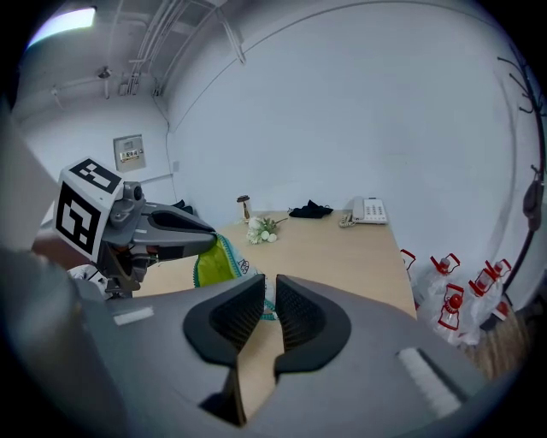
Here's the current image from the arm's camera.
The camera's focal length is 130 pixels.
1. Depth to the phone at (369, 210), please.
Somewhere near 54.8 cm.
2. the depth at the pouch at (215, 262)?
16.4 cm.
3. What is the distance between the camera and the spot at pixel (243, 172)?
Around 106.0 cm.
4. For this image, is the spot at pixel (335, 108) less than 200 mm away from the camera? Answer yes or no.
no
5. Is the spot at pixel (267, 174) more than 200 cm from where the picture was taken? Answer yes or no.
no
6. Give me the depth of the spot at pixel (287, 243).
54.0 cm from the camera.
